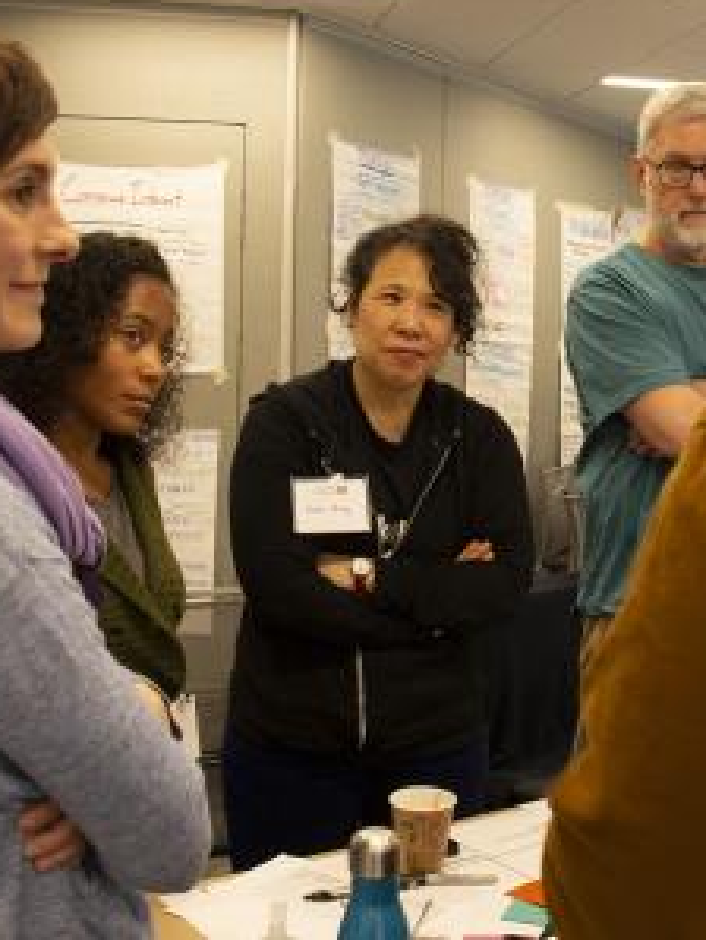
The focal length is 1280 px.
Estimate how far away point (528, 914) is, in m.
1.573
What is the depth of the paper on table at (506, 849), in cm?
185.4
